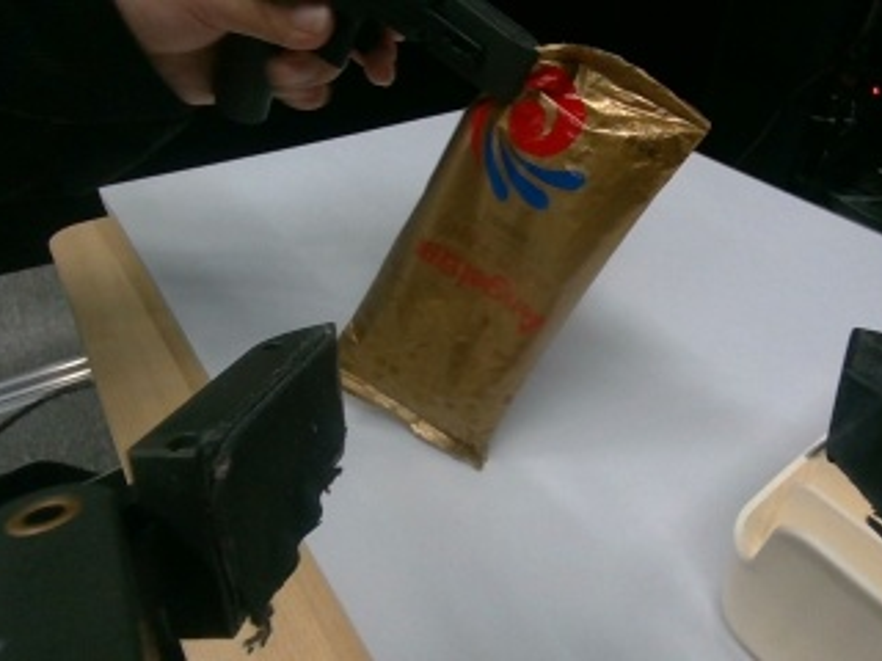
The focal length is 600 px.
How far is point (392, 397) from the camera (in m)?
0.309
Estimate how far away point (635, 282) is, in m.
0.435
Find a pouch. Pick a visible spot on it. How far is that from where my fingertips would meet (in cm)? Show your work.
Where the fingertips would meet: pixel (572, 364), depth: about 11.2 cm
Pouch: pixel (516, 257), depth: about 25.9 cm
Forward = object depth - fingertip depth = 25.9 - 11.2 = 14.7 cm
Right of the fingertips: about -1.3 cm
Down from the fingertips: about -3.8 cm
Straight-line distance = sqrt(forward^2 + right^2 + down^2) = sqrt(14.7^2 + (-1.3)^2 + (-3.8)^2) = 15.2 cm
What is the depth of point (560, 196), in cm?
24.3
